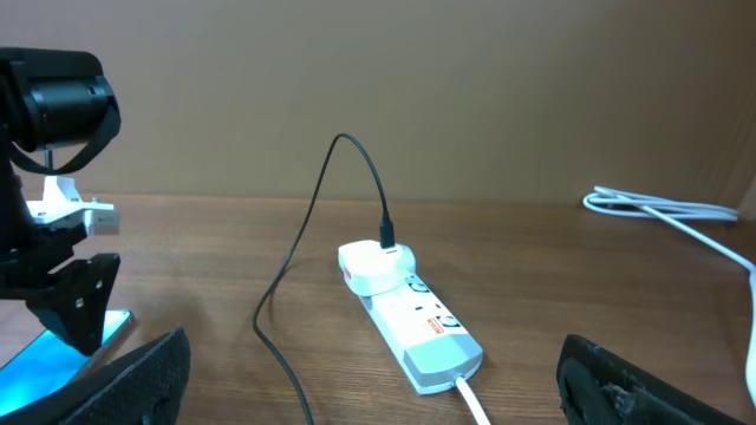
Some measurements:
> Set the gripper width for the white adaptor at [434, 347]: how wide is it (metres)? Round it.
approx. 0.06 metres
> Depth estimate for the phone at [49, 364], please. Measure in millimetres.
approx. 322 millimetres
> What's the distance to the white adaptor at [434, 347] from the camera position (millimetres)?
approx. 315 millimetres
